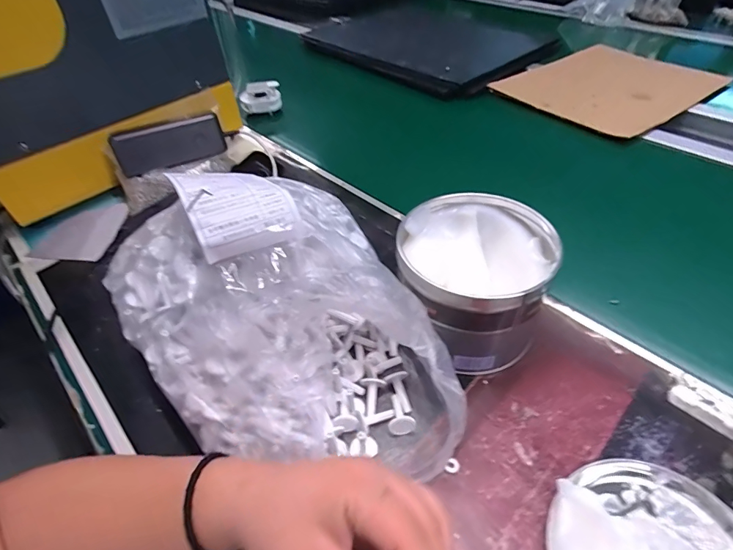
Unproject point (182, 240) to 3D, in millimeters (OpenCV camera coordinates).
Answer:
(-144, -27, 319)

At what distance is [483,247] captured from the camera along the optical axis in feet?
1.284

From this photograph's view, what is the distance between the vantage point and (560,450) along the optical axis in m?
0.309

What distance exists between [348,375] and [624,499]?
0.721 feet

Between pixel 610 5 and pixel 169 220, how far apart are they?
1184mm

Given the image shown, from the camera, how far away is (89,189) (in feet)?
1.774

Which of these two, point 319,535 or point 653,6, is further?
point 653,6

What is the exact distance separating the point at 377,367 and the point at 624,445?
0.197m

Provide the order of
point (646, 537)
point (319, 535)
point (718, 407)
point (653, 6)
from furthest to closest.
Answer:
point (653, 6), point (718, 407), point (646, 537), point (319, 535)

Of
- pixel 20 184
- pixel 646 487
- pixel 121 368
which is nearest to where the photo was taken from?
pixel 646 487

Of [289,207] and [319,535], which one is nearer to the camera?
[319,535]

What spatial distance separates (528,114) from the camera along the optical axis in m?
0.723

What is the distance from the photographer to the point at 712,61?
1190 mm

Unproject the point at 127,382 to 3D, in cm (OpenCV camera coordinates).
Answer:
(-21.8, 9.8, 37.3)

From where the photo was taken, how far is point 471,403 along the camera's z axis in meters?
0.339

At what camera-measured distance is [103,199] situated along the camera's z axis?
0.556m

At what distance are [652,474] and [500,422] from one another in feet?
0.344

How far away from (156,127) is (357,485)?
1.612 feet

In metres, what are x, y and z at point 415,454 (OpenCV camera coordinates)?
(0.037, 0.137, 0.314)

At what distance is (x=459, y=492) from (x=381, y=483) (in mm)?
133

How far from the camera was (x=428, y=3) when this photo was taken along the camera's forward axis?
1.419 m

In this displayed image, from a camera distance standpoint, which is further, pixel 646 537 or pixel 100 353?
pixel 100 353

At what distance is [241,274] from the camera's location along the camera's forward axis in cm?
29.6
